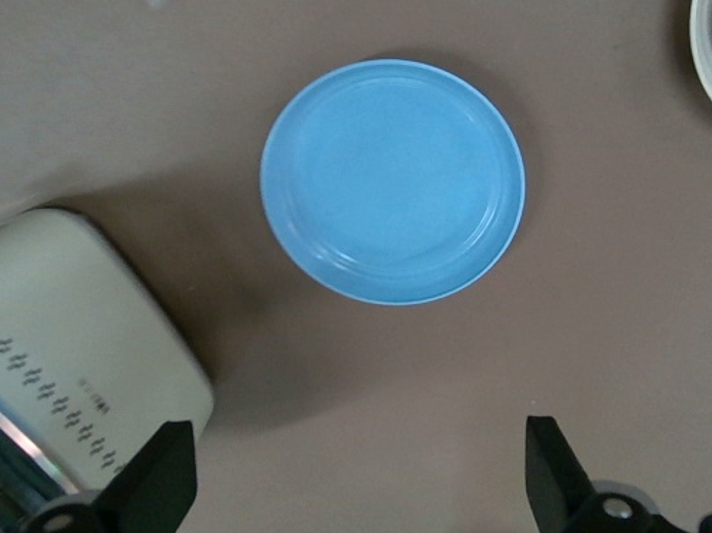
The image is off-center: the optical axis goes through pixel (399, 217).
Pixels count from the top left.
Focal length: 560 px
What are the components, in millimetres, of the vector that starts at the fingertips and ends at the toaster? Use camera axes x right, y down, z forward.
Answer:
(-229, 23, 215)
